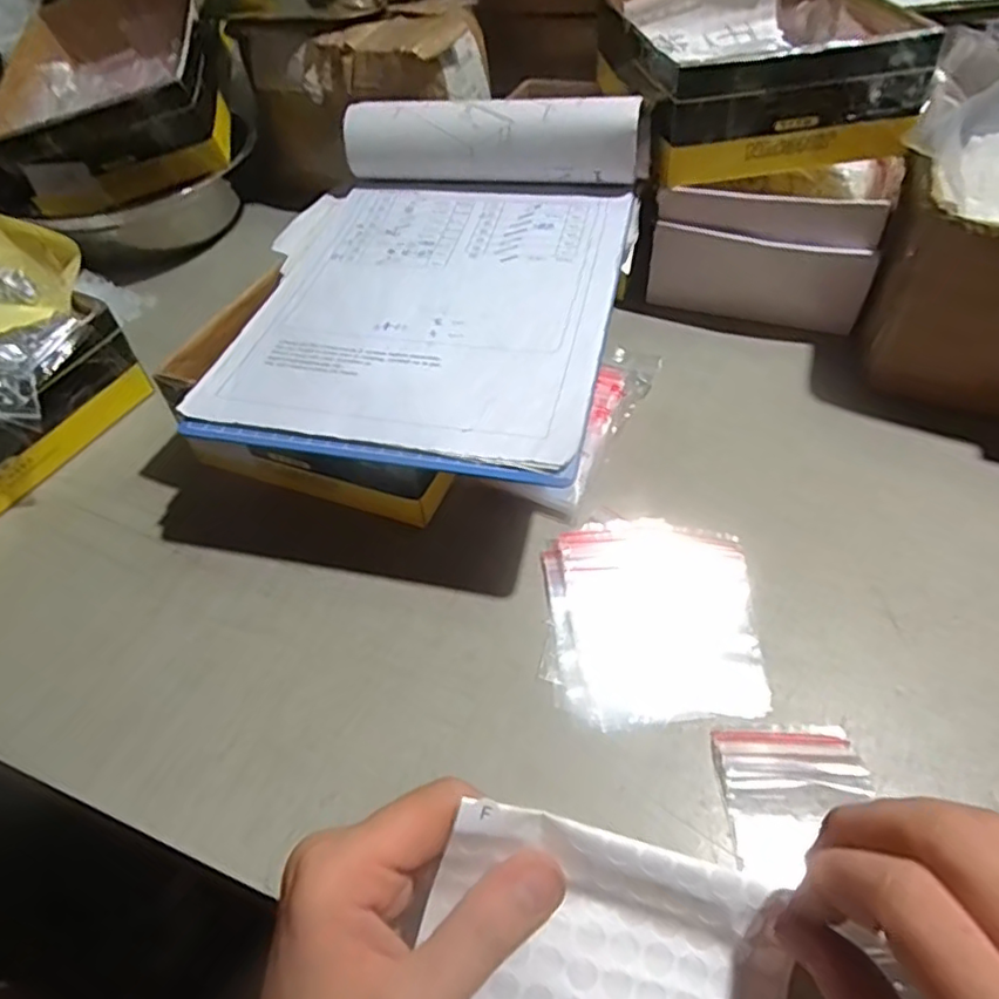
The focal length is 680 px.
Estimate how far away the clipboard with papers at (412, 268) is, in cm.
41.0
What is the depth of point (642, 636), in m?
0.347
